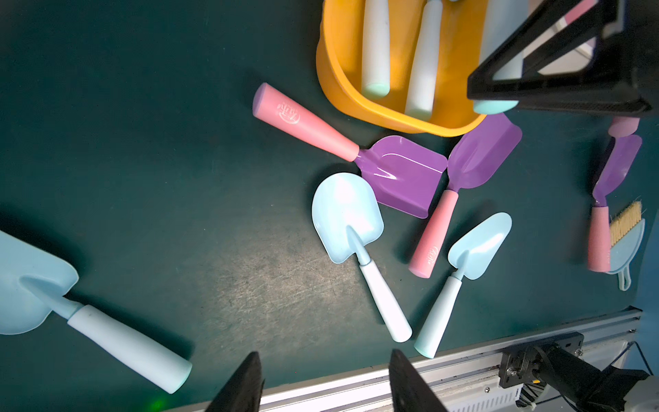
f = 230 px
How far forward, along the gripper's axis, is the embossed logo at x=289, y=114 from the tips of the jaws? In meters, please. About 0.142 m, forward only.
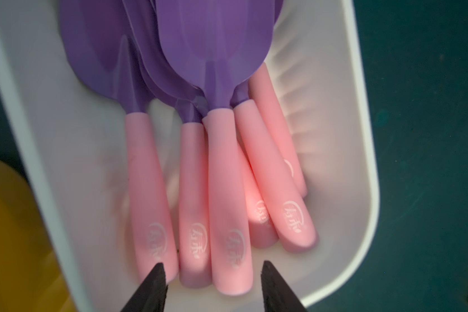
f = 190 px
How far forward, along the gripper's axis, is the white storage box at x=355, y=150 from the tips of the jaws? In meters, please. About 0.033 m, forward only.
